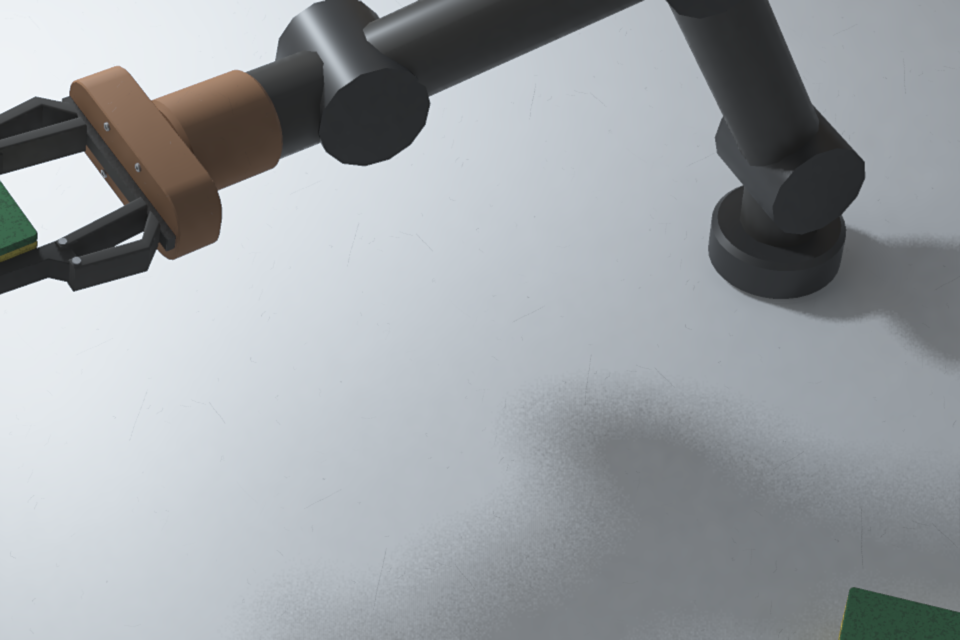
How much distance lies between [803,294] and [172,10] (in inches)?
23.35

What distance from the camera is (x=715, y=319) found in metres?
1.254

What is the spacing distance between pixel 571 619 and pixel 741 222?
33.9 centimetres

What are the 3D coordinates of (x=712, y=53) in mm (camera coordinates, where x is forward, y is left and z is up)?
(1107, -142, 163)

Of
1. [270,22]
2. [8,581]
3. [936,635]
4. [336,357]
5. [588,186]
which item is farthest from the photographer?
[270,22]

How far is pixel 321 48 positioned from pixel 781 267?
0.364 meters

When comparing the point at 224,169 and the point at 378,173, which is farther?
the point at 378,173

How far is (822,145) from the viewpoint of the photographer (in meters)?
1.186

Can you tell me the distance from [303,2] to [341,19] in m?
0.432

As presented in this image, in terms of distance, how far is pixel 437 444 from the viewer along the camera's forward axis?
117.5cm

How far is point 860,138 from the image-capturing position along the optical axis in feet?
4.564

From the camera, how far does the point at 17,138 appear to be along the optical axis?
1.016 meters

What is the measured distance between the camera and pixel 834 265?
1265 mm

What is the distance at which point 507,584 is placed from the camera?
109.7cm

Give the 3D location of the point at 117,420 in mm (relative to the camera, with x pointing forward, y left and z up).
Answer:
(1190, 239, -66)

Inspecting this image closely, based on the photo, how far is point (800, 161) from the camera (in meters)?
1.182

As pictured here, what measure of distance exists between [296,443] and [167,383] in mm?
105

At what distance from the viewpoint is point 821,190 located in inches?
47.53

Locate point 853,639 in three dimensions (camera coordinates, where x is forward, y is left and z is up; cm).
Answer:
(102.6, -21.2, -18.1)

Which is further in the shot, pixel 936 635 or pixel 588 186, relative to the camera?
pixel 588 186

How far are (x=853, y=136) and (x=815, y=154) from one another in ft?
0.741

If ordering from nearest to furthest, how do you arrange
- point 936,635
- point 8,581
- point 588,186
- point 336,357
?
point 936,635 < point 8,581 < point 336,357 < point 588,186
